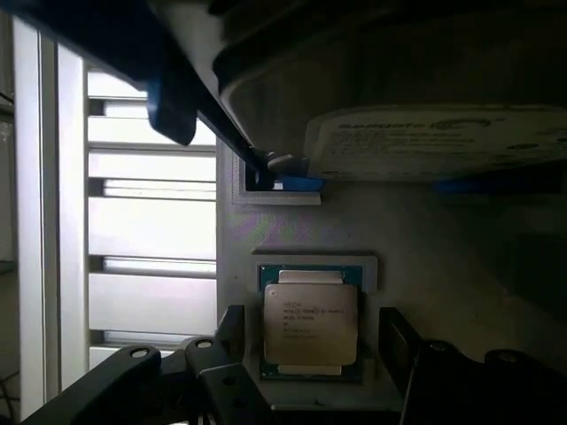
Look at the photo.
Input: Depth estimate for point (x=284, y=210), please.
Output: 16.6 cm
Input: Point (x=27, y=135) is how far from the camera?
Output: 17.3 cm
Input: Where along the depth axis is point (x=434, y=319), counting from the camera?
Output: 16.6 cm
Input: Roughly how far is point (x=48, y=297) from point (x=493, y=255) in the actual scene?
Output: 22.6 cm
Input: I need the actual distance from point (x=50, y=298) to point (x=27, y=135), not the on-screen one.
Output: 8.5 cm
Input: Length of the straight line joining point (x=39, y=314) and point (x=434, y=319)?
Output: 20.0 cm
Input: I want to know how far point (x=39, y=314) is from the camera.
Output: 18.0 cm
